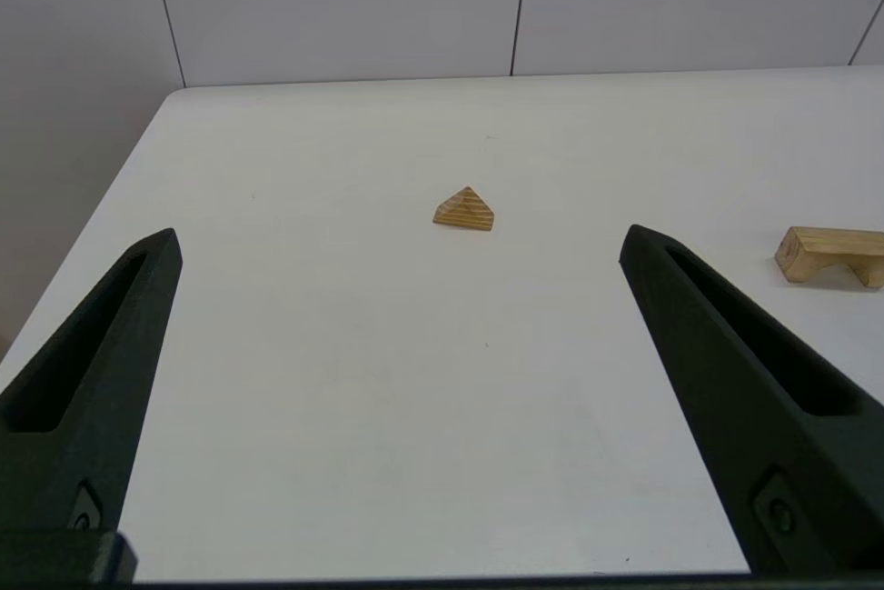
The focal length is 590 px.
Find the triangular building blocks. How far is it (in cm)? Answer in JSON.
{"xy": [464, 210], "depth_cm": 48.2}
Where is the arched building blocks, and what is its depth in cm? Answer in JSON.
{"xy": [838, 255], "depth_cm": 39.4}
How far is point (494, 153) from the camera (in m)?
0.569
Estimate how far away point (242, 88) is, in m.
0.703
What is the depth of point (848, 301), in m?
0.400
